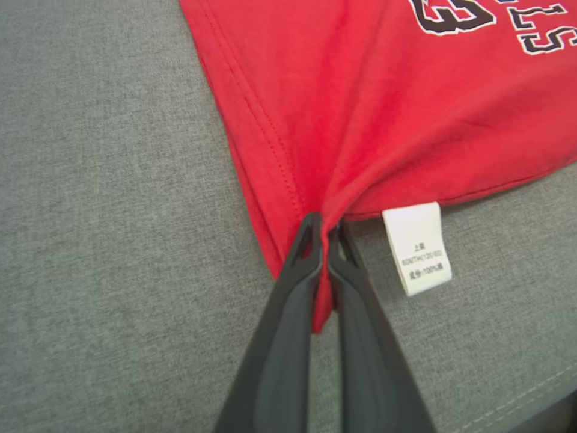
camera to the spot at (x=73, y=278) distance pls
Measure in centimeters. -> 11.9 cm.
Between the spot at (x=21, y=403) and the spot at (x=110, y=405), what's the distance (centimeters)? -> 3.0 cm.
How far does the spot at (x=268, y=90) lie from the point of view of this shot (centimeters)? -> 15.8 cm.
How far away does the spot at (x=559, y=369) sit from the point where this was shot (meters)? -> 0.116 m.
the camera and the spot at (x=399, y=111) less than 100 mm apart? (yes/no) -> No.
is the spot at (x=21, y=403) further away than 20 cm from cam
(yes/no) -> No.
